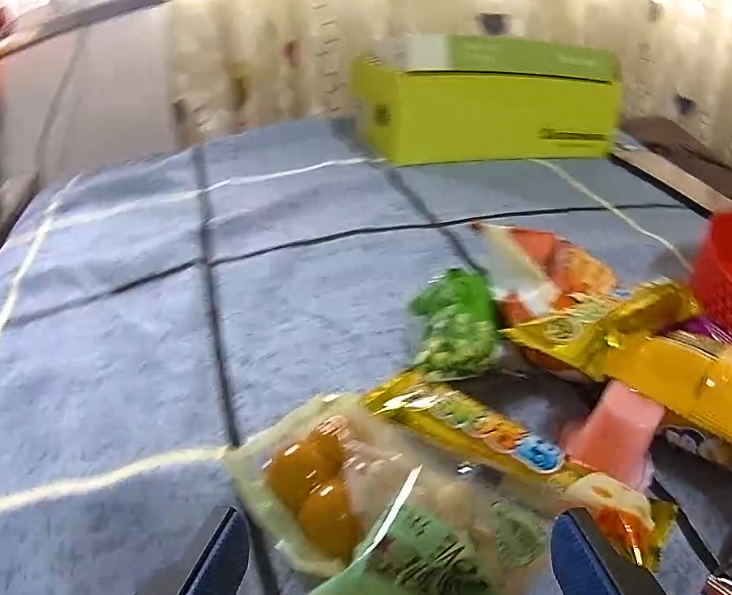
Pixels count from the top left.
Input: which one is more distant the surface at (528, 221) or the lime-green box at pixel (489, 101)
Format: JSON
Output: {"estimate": "lime-green box at pixel (489, 101)"}
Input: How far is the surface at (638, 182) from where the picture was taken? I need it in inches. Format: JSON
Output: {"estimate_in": 18.3}
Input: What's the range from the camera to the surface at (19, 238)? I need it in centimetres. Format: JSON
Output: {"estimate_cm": 39.6}
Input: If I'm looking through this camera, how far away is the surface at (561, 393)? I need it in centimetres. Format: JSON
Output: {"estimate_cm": 22.3}
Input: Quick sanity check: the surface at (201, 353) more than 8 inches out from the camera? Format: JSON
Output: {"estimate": true}
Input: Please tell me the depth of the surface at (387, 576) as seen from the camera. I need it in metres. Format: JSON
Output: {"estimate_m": 0.103}
